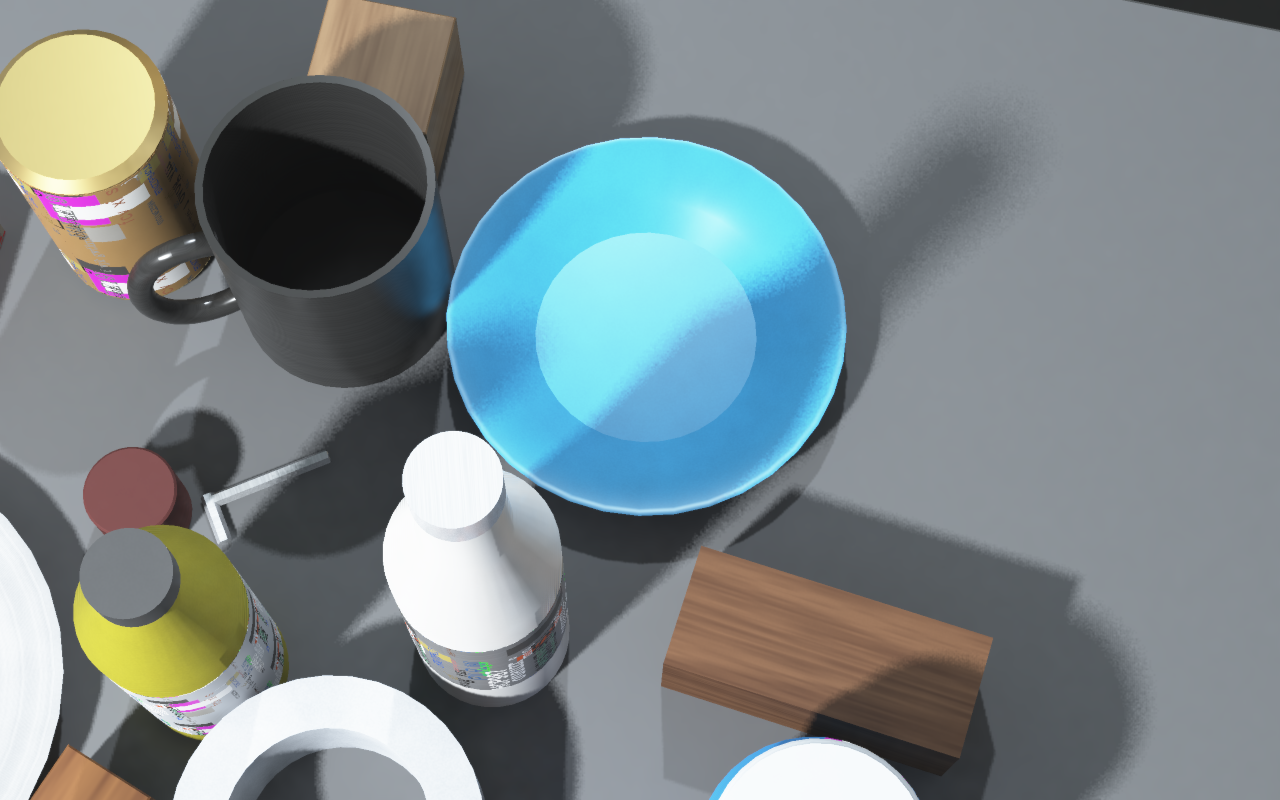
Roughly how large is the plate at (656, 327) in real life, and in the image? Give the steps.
Physical size ≈ 16.0 cm
Edges: (448, 302), (843, 350)
Apparent size = sqrt((843 - 448)^2 + (350 - 302)^2) = 398 px
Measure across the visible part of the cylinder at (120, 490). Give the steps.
Physical size ≈ 3.9 cm
Edges: (83, 493), (184, 486)
Apparent size = sqrt((184 - 83)^2 + (493 - 486)^2) = 101 px
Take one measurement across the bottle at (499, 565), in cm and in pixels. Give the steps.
Physical size ≈ 5.8 cm
Edges: (387, 579), (562, 558)
Apparent size = sqrt((562 - 387)^2 + (579 - 558)^2) = 176 px
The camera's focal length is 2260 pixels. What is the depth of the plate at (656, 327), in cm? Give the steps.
Depth = focal length * physical size / apparent size = 2260 * 16.0 / 398 = 90.9 cm
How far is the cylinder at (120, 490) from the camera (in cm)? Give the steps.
Depth = focal length * physical size / apparent size = 2260 * 3.9 / 101 = 87.3 cm
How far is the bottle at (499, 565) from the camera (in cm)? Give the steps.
Depth = focal length * physical size / apparent size = 2260 * 5.8 / 176 = 74.5 cm
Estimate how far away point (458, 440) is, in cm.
67.3
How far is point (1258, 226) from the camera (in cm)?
94.4
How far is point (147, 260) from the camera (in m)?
0.838
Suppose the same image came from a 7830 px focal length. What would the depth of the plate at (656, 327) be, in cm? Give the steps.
Depth = focal length * physical size / apparent size = 7830 * 16.0 / 398 = 314.8 cm
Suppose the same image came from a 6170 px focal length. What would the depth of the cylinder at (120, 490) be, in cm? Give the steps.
Depth = focal length * physical size / apparent size = 6170 * 3.9 / 101 = 238.2 cm
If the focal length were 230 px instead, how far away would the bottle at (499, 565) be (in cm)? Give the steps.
Depth = focal length * physical size / apparent size = 230 * 5.8 / 176 = 7.6 cm
